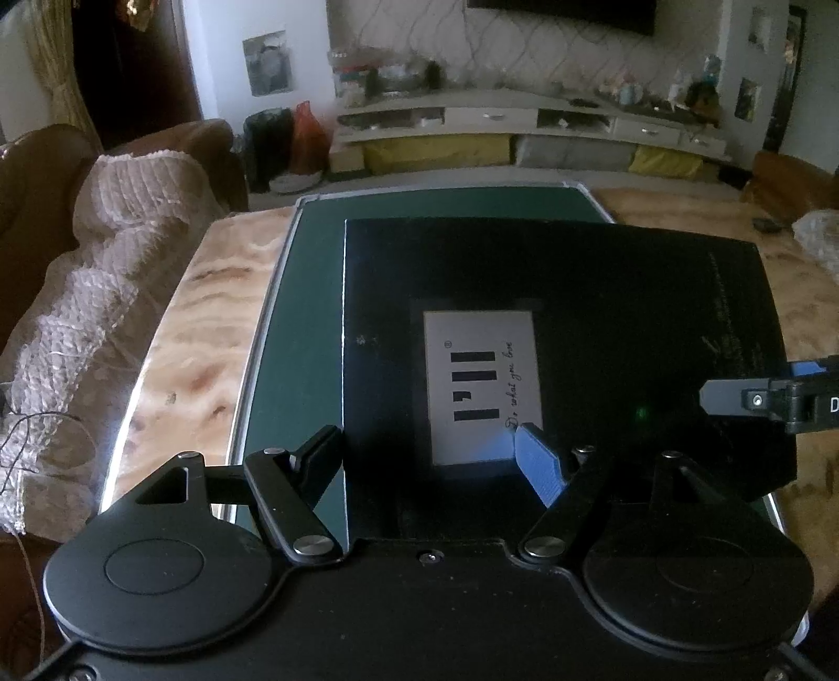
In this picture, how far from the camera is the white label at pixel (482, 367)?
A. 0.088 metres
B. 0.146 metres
B
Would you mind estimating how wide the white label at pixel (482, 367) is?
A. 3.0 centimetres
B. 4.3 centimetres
B
